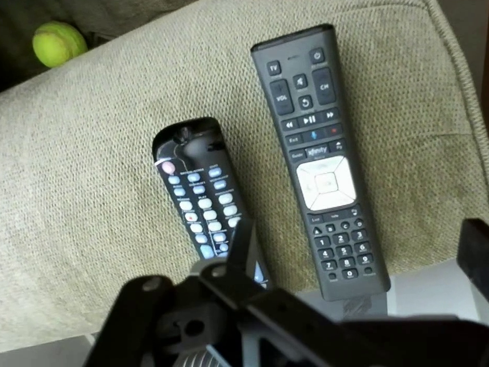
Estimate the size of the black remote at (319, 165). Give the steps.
True size ≈ 18.3 cm
Endpoints: (291, 34), (349, 297)
Size in pixels = √((349 - 291)² + (297 - 34)²) = 269 px
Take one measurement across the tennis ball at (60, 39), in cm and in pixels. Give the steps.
True size ≈ 6.1 cm
Endpoints: (35, 53), (77, 31)
Size in pixels = √((77 - 35)² + (53 - 31)²) = 47 px
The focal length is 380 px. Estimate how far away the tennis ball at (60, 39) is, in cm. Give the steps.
Depth = focal length · true size / size in pixels = 380 · 6.1 / 47 = 49.3 cm
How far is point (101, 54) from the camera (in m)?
0.356
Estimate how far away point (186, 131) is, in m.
0.238
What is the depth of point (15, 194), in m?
0.324
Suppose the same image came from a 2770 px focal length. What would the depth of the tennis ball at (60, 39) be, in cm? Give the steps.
Depth = focal length · true size / size in pixels = 2770 · 6.1 / 47 = 359.5 cm
